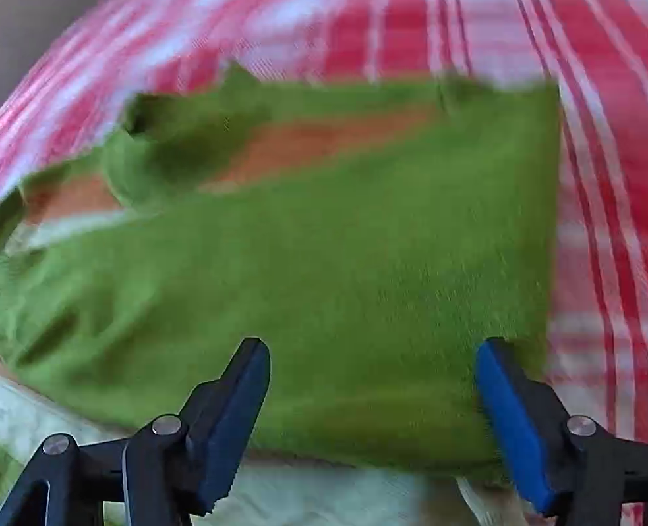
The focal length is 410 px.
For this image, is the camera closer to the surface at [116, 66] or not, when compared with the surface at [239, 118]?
Nope.
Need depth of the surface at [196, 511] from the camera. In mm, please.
64 millimeters, roughly.
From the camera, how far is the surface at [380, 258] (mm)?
Somewhere near 149 millimeters.
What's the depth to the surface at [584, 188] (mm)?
Close to 153 millimeters.
